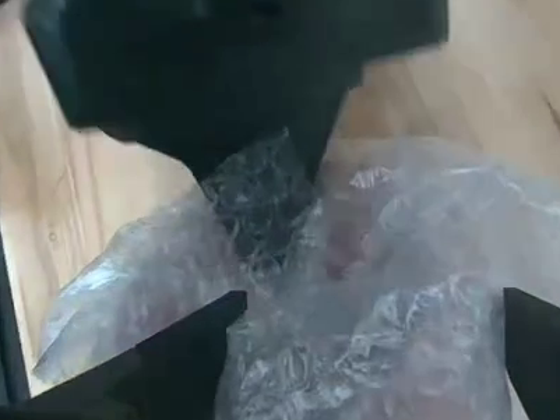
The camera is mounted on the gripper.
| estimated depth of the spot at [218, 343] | 8.4 centimetres |
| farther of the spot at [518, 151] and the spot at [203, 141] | The spot at [518, 151] |
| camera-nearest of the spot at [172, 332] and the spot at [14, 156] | The spot at [172, 332] |
